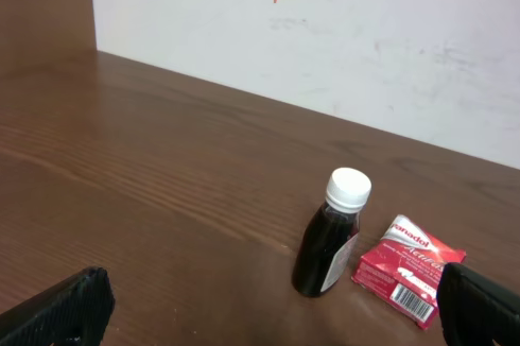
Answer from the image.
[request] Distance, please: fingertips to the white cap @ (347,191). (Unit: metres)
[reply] About 0.155 metres.
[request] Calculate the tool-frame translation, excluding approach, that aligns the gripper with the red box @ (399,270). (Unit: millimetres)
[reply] The alignment correction needed for the red box @ (399,270) in the end effector's frame is 112 millimetres right and 135 millimetres down.
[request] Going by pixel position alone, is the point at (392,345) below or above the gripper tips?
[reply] In the image, the point at (392,345) is below the gripper tips.
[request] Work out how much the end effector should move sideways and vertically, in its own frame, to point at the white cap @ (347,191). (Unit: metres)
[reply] The gripper should go 0.057 metres right and 0.052 metres down.
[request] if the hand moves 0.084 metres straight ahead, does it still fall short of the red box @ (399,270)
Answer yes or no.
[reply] Yes.
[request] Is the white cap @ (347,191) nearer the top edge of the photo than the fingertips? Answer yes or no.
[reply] Yes.
